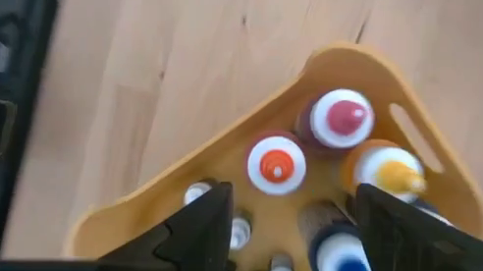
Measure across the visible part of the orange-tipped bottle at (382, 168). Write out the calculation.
True span ≈ 3.7 cm
Edges: (343, 163), (423, 175)
Span in pixels = √((423 - 343)² + (175 - 163)²) = 81 px
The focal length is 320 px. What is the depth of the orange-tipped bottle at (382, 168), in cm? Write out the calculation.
Depth = focal length · true span / span in pixels = 320 · 3.7 / 81 = 14.6 cm
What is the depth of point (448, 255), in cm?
6.1
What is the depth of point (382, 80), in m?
0.158
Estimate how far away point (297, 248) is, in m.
0.235
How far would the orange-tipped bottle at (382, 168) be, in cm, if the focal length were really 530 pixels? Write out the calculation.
Depth = focal length · true span / span in pixels = 530 · 3.7 / 81 = 24.2 cm
